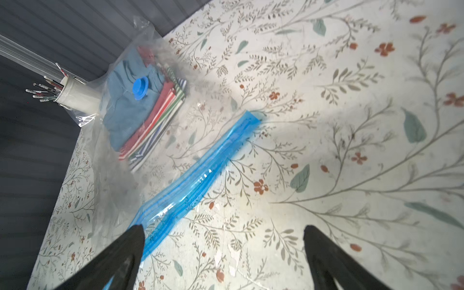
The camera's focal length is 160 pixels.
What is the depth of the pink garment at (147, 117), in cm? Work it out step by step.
True size ≈ 17.3 cm
Edges: (124, 152), (171, 82)
Size in the image = √((171 − 124)² + (152 − 82)²) = 84 px
Distance from the camera = focal length × true size ÷ size in the image = 160 × 17.3 ÷ 84 = 33.0 cm
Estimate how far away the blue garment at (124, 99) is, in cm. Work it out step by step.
True size ≈ 18.5 cm
Edges: (104, 124), (153, 66)
Size in the image = √((153 − 104)² + (124 − 66)²) = 76 px
Distance from the camera = focal length × true size ÷ size in the image = 160 × 18.5 ÷ 76 = 38.9 cm
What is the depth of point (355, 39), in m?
0.203
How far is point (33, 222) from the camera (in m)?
0.546
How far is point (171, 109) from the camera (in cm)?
34.7
